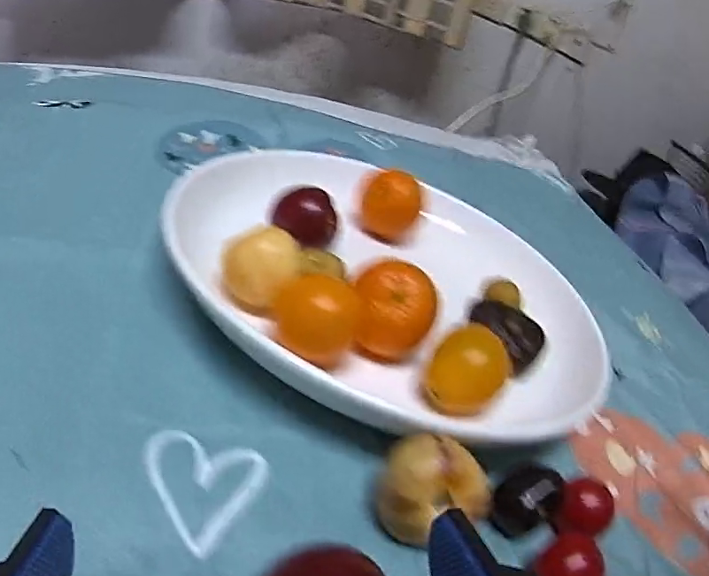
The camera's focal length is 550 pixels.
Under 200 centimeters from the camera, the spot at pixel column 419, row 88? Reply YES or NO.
YES.

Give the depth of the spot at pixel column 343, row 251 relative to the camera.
33.0 centimeters.

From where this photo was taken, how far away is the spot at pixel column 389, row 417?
18.7 centimeters.

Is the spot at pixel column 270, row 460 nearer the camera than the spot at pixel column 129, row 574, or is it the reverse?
The spot at pixel column 129, row 574.

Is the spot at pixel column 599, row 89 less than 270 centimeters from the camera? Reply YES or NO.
YES.

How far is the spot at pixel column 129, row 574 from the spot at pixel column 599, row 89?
145.7 centimeters.

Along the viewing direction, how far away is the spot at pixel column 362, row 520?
18.1 centimeters.

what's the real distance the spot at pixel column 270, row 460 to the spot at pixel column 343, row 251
16.6 centimeters.

